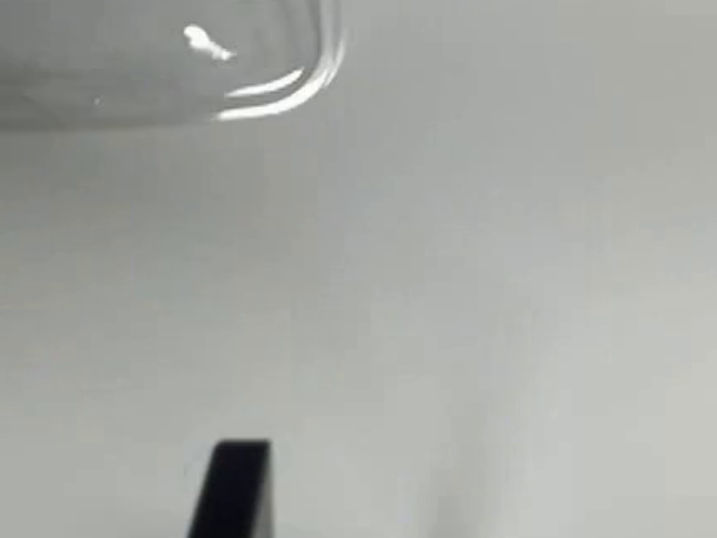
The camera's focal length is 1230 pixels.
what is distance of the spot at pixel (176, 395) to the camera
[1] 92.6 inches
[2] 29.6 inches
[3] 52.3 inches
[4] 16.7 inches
4
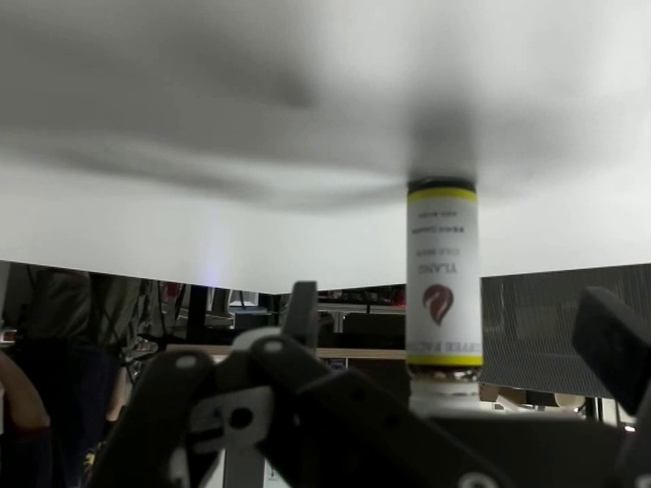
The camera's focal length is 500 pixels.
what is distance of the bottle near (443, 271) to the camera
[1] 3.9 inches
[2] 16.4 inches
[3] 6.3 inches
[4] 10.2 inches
3
